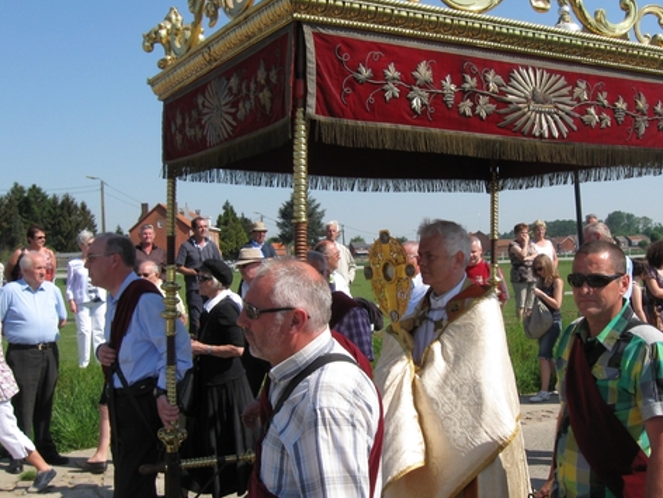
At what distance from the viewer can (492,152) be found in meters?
4.06

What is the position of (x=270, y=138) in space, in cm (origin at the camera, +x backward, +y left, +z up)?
(-368, 30, 55)

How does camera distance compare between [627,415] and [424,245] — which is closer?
[627,415]

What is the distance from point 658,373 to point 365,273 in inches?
71.9

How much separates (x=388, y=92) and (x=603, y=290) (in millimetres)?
1512

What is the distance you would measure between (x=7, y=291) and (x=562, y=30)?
5.22 m

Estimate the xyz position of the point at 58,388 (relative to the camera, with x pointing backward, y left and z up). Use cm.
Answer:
(-808, 293, -150)

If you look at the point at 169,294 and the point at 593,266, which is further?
the point at 169,294

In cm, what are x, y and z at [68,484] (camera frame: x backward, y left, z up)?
(-614, 214, -192)

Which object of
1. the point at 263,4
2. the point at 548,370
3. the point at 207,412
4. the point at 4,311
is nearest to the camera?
the point at 263,4

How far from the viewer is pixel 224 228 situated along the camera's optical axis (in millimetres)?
56857

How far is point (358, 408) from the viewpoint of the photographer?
1.94 meters

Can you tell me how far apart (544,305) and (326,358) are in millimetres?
6182

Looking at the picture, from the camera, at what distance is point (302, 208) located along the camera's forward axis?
344 cm

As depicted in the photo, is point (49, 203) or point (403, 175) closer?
point (403, 175)

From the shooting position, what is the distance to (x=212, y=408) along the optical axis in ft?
17.7

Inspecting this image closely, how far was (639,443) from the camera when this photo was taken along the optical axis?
2624mm

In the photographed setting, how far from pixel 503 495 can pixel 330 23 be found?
2.28 metres

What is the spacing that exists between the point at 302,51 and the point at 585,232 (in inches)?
155

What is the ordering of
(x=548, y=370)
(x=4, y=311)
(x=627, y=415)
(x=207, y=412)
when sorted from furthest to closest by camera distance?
(x=548, y=370)
(x=4, y=311)
(x=207, y=412)
(x=627, y=415)

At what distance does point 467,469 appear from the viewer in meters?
3.12

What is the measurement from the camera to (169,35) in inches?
184

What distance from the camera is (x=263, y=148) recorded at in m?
3.82
